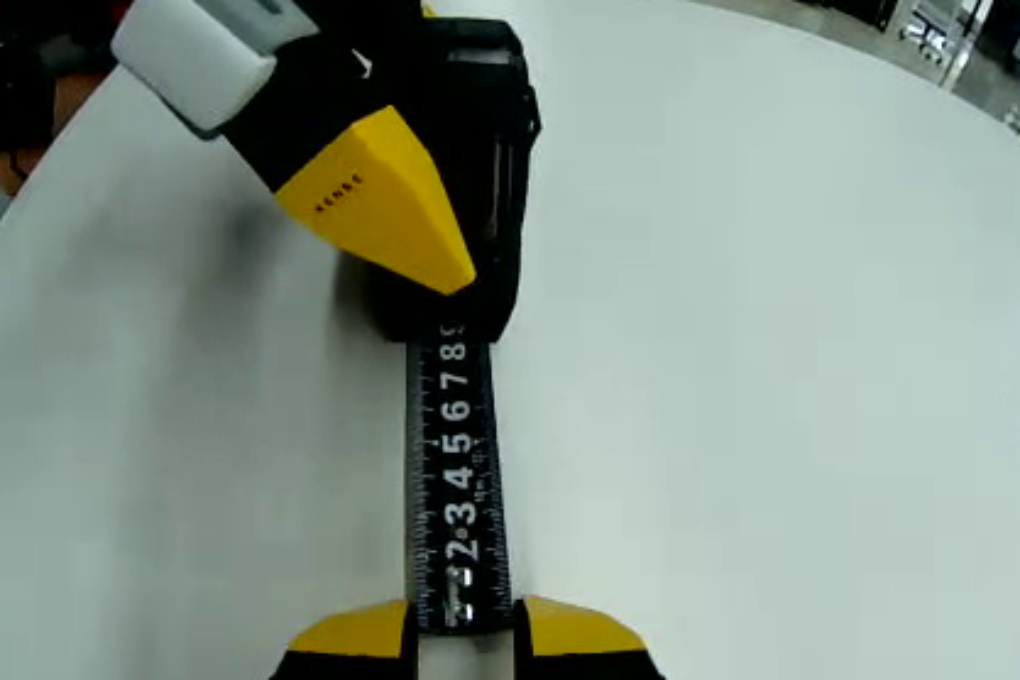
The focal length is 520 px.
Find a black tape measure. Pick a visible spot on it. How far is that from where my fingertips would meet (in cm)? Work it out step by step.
Where the fingertips would meet: pixel (489, 595), depth ≈ 12.5 cm
Black tape measure: pixel (461, 595), depth ≈ 11.2 cm
Ahead = object depth - fingertip depth = 11.2 - 12.5 = -1.3 cm
Right of the fingertips ≈ -0.7 cm
Down from the fingertips ≈ -0.6 cm
Straight-line distance = √(ahead² + right² + down²) = √((-1.3)² + (-0.7)² + (-0.6)²) = 1.6 cm
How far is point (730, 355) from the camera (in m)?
0.167
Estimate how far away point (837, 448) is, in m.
0.148
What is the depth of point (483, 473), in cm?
13.1
